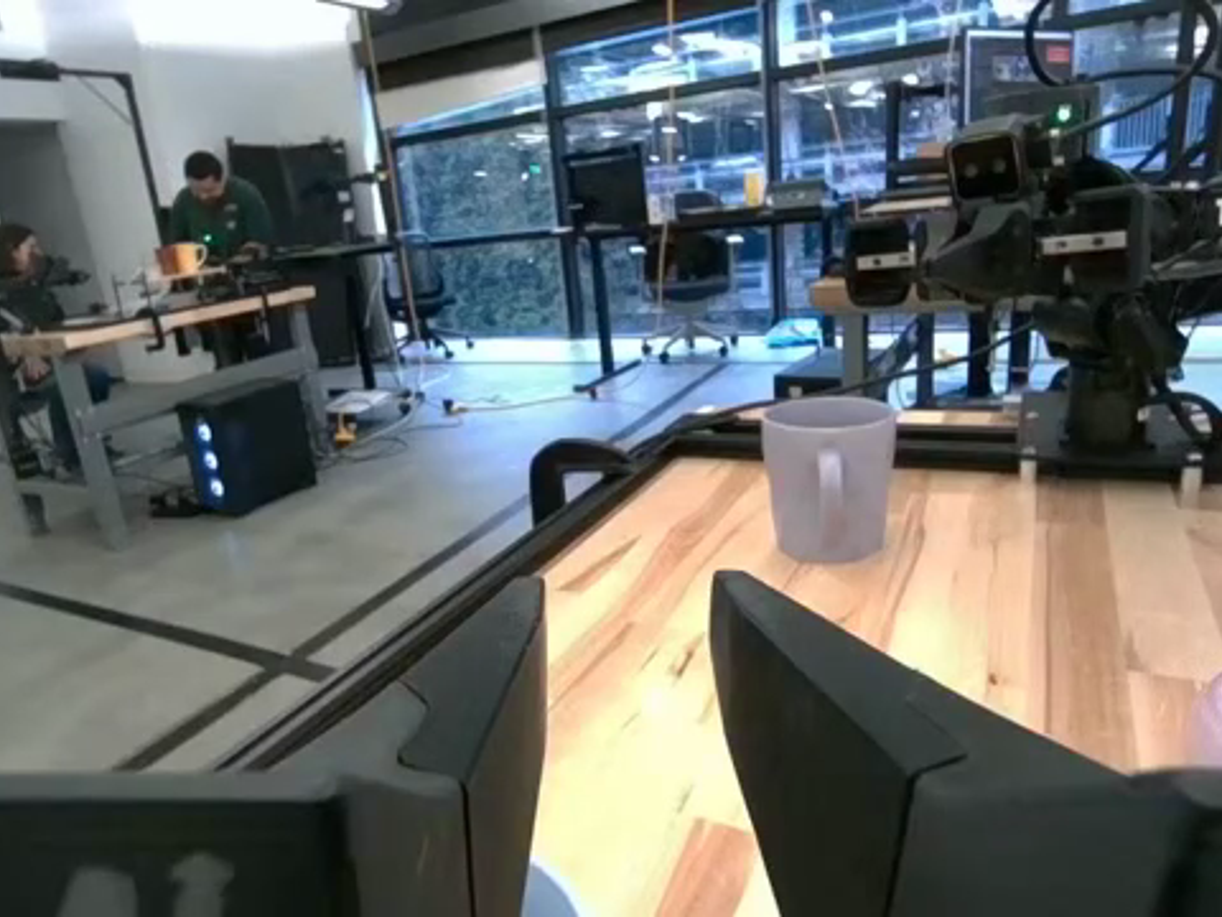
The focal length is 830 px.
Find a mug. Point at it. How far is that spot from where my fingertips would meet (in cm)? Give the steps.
Where the fingertips would meet: pixel (624, 610), depth ≈ 11.0 cm
Mug: pixel (826, 434), depth ≈ 54.6 cm
Ahead = object depth - fingertip depth = 54.6 - 11.0 = 43.6 cm
Right of the fingertips ≈ 17.4 cm
Down from the fingertips ≈ -4.0 cm
Total distance = √(ahead² + right² + down²) = √(43.6² + 17.4² + (-4.0)²) = 47.1 cm
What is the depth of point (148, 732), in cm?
197.2
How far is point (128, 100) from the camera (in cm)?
481.1
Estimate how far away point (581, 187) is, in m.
4.427
